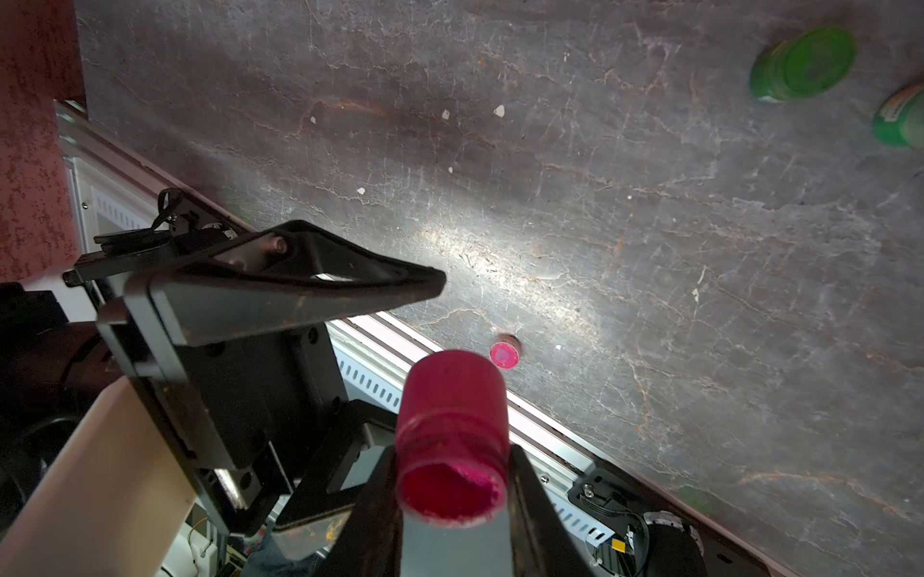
**Width across the pink paint jar at <454, 431>, please. Report lengths in metres. Reply in plain English.**
I'd say 0.030 metres.

**Please compute the straight-line distance between the pink paint jar at <454, 431> and the lid at <823, 53>. Report lengths in metres. Reply in plain English.**
About 0.272 metres apart.

